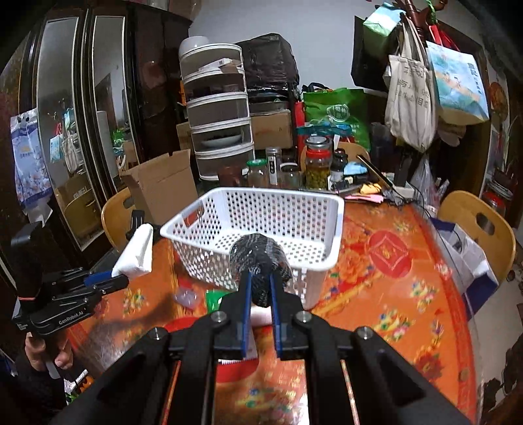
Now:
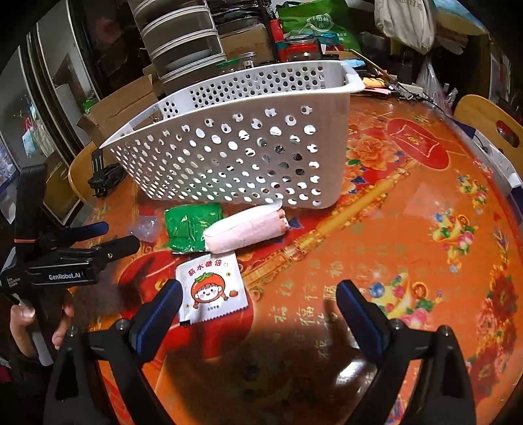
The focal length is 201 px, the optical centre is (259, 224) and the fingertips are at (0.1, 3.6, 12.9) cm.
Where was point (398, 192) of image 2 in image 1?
[359, 298]
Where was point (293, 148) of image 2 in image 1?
[293, 282]
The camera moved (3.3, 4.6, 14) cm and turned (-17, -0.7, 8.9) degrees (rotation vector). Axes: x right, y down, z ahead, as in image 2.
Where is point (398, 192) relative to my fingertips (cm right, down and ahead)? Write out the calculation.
In image 1: (359, 298)
Lens distortion: too large to triangulate
Depth ≈ 18.9 cm
Right of the camera ≈ 16.1 cm
Down from the camera ≈ -3.7 cm
From the fingertips = (right, down, depth) - fingertips = (16.1, -3.7, 18.9) - (0.1, 3.6, 12.9) = (16.0, -7.3, 6.0) cm
Between the fingers? no
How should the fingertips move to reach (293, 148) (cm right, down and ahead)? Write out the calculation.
In image 1: (293, 282)
Lens distortion: too large to triangulate
Depth ≈ 13.4 cm
Right of the camera ≈ 2.4 cm
Down from the camera ≈ -5.4 cm
From the fingertips = (right, down, depth) - fingertips = (2.4, -5.4, 13.4) - (0.1, 3.6, 12.9) = (2.3, -9.0, 0.5) cm
Between the fingers? no
